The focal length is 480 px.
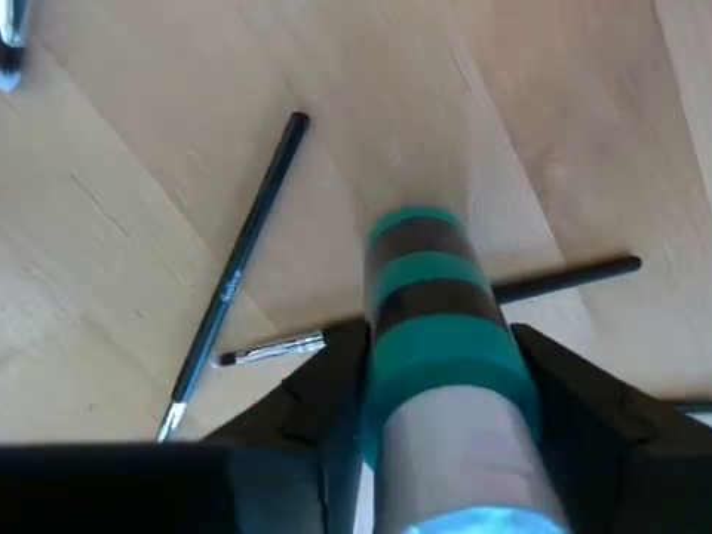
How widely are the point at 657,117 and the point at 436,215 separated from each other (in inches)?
2.76

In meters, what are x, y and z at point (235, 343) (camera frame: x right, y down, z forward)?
(-0.040, 0.026, 0.166)

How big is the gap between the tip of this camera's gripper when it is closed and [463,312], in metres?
0.024

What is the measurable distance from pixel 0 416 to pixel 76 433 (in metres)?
0.025

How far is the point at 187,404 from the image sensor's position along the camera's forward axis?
0.574 ft

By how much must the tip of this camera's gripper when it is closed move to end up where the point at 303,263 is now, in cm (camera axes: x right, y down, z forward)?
(-3.6, -1.9, 4.5)

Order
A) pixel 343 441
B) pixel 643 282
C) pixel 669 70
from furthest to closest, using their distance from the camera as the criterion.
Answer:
pixel 643 282, pixel 669 70, pixel 343 441

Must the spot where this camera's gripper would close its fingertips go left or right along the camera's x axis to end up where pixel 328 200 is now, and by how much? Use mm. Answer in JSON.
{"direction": "left", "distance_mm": 28}

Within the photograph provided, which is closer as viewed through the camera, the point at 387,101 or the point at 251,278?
the point at 387,101

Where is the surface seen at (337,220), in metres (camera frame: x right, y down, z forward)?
(-0.005, -0.014, 0.146)

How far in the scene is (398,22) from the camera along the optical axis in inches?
4.83

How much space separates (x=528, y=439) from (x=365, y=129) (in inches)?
3.70

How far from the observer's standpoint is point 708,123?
132 mm

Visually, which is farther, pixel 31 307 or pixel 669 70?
pixel 31 307

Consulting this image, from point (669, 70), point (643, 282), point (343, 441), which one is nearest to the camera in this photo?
point (343, 441)

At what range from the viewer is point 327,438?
0.211 feet

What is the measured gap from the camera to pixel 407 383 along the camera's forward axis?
0.076 meters

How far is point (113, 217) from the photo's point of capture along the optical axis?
0.147 metres

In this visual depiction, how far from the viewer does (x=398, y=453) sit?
67 mm

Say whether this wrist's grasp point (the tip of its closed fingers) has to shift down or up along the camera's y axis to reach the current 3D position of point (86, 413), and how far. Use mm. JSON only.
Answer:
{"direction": "down", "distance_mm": 34}

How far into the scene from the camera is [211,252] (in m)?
0.151

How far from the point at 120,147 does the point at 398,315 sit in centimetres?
9.7

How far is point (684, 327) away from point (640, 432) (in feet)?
0.434

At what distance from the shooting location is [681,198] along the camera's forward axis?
0.464ft

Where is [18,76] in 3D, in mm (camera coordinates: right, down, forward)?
(-84, -48, 127)

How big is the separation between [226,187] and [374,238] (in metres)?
0.045

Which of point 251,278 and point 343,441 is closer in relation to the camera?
point 343,441
